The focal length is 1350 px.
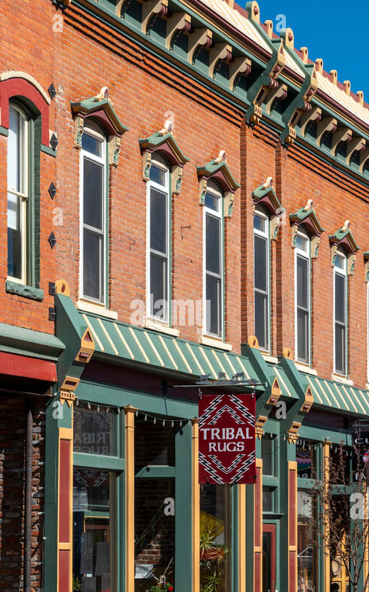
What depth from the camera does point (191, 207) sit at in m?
21.4

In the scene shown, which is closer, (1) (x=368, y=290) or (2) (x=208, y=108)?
(2) (x=208, y=108)

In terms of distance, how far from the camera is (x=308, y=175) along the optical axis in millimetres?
25839

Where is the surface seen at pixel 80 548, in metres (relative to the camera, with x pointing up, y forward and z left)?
(-3.36, 17.85, 1.38)

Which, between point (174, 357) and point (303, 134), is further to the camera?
point (303, 134)

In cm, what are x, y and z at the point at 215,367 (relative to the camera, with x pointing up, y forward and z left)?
(-113, 2138, -49)

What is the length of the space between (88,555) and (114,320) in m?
3.27

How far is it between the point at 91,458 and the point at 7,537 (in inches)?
62.5

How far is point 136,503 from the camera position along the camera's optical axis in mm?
20603

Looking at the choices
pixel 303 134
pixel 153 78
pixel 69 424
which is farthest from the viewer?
pixel 303 134

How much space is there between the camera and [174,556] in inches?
800

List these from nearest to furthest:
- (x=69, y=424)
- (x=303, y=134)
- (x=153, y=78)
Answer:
(x=69, y=424), (x=153, y=78), (x=303, y=134)

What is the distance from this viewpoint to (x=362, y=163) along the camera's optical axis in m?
28.0

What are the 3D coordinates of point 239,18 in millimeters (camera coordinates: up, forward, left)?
(4688, 23087, -925)

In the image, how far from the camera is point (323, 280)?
26312 mm

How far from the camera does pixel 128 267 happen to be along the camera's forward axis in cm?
1940

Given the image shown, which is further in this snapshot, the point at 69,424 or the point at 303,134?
the point at 303,134

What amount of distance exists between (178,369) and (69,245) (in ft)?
9.65

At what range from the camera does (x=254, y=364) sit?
74.4 ft

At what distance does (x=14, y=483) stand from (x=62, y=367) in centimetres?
162

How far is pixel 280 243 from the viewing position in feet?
80.2

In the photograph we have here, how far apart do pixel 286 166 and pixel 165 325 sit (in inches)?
222

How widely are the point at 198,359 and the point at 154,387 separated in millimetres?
1315
